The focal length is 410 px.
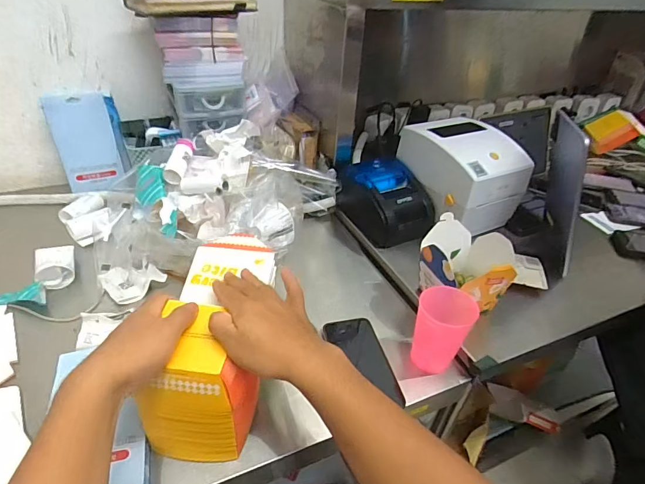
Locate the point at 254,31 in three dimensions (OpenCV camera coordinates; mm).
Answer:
(-155, -473, 971)

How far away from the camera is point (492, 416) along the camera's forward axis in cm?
114.7

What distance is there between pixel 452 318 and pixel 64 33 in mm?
894

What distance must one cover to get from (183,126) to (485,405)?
1.06 m

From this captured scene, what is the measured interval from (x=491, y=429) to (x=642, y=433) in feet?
1.43

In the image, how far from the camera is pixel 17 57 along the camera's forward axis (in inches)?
32.48

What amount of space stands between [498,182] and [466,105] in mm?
608

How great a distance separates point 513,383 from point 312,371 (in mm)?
1043

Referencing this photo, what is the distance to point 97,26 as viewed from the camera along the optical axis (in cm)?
85.0

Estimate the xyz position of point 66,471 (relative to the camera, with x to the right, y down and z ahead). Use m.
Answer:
(-0.181, 0.163, 0.275)

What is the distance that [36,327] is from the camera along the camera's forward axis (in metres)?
0.61

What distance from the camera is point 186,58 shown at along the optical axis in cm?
80.3

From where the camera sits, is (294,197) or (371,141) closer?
(294,197)

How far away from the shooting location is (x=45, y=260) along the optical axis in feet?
2.27

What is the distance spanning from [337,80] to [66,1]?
1.741ft

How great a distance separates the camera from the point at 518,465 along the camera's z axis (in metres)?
1.18

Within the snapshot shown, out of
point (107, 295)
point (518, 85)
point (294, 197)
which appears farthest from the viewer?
point (518, 85)

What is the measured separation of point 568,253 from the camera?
70.1cm

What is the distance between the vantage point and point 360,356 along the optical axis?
1.967 ft

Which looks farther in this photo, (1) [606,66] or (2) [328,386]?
(1) [606,66]

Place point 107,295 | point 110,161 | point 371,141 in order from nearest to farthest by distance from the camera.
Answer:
point 107,295, point 110,161, point 371,141

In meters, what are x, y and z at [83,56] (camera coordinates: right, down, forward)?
(-0.484, -0.372, 0.863)

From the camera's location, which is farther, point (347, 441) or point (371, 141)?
point (371, 141)
